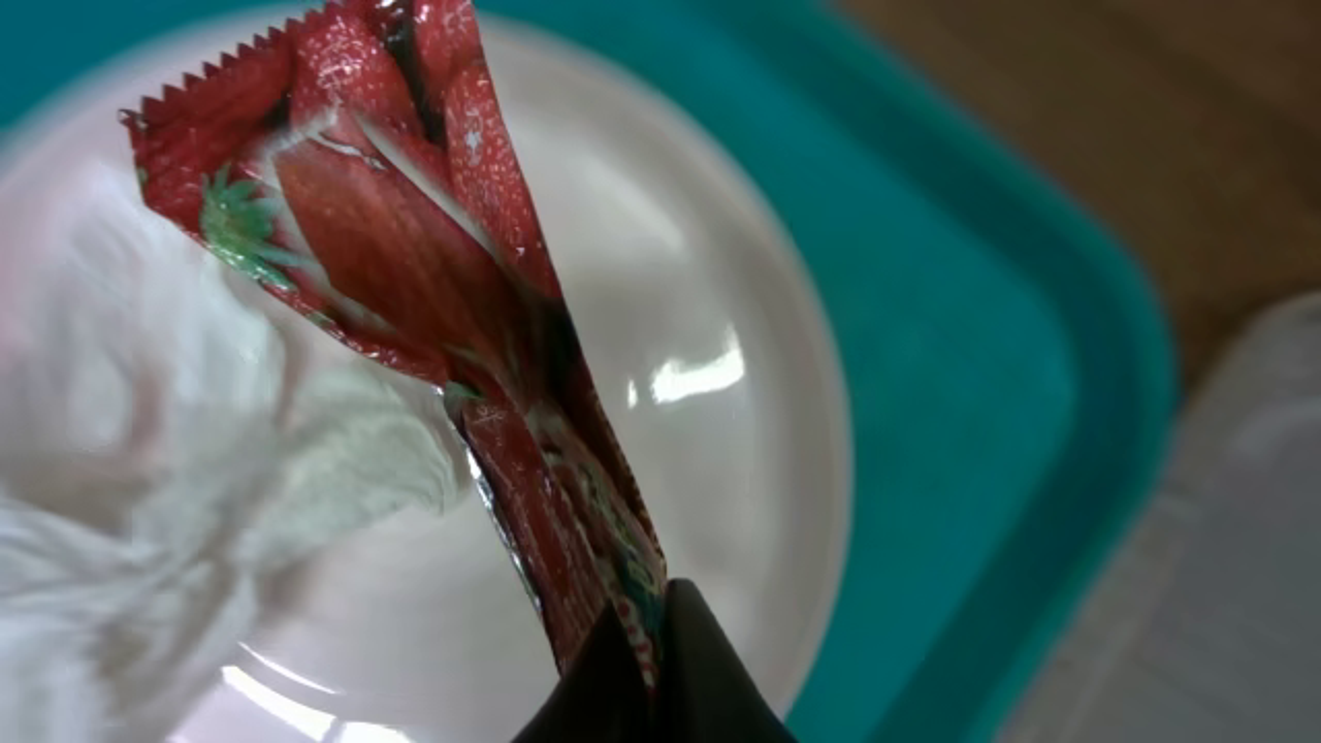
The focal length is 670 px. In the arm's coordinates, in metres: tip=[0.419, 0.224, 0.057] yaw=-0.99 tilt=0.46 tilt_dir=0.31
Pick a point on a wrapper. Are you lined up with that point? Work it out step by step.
Wrapper: pixel (327, 164)
Spot straight below the gripper: (621, 524)
Error right in the picture ≈ -0.046 m
Error up in the picture ≈ 0.065 m
Picture right, in the arm's axes = (cos(yaw), sin(yaw)) = (cos(-0.99), sin(-0.99)) = (0.549, -0.836)
Picture up, in the arm's axes = (-sin(yaw), cos(yaw)) = (0.836, 0.549)
Move = error right × picture right + error up × picture up = -0.046 × (0.549, -0.836) + 0.065 × (0.836, 0.549) = (0.029, 0.074) m
Goal = tip + move = (0.419, 0.224) + (0.029, 0.074) = (0.448, 0.298) m
Length of the move = √(0.029² + 0.074²) = 0.079 m
Lined up (within 0.02 m)? 0.079 ≥ 0.02, so no
